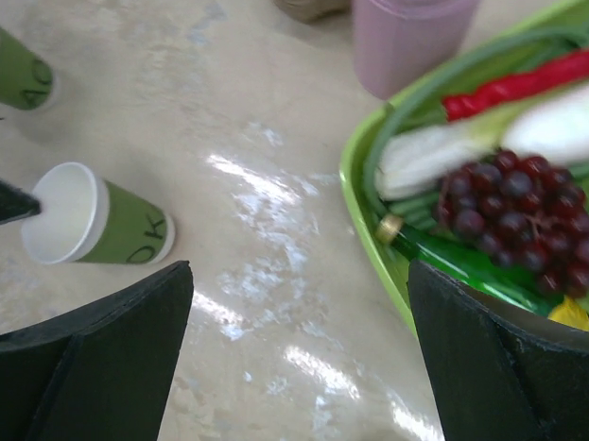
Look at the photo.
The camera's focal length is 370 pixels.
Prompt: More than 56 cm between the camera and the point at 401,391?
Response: No

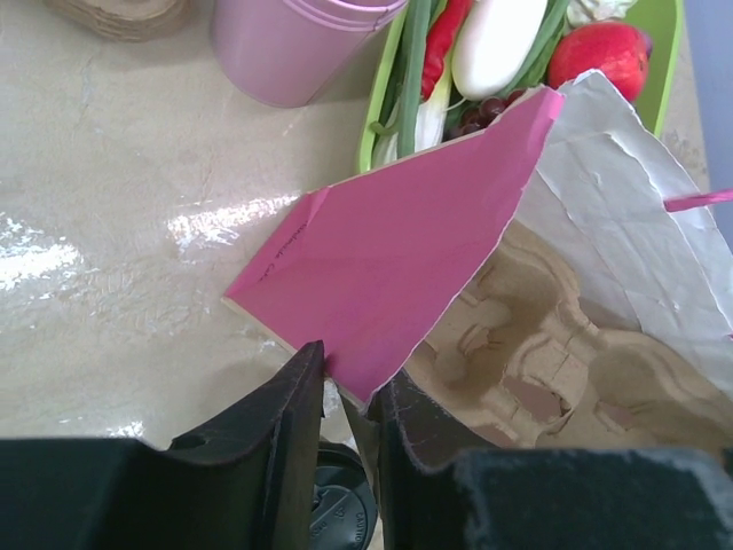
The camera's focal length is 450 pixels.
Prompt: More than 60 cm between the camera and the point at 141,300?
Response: No

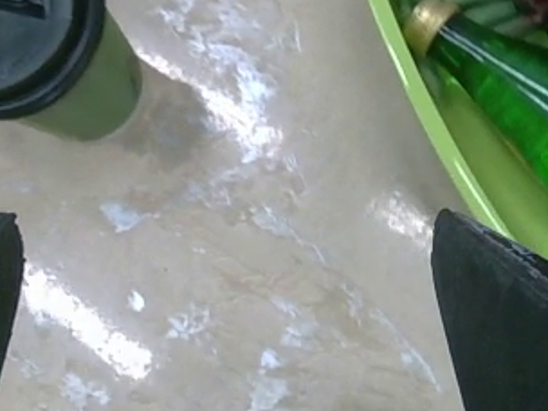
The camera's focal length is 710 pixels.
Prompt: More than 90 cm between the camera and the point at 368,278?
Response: No

